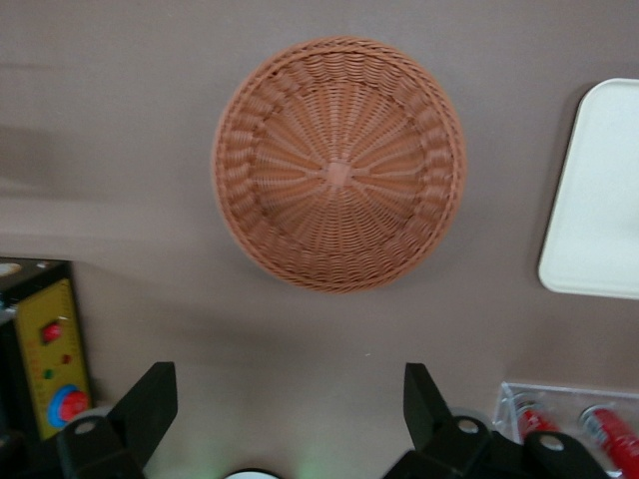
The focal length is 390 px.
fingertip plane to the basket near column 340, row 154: 0.345 m
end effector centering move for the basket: Right 0.038 m / up 0.110 m
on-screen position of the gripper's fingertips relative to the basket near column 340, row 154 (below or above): Below
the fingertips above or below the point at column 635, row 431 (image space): Above
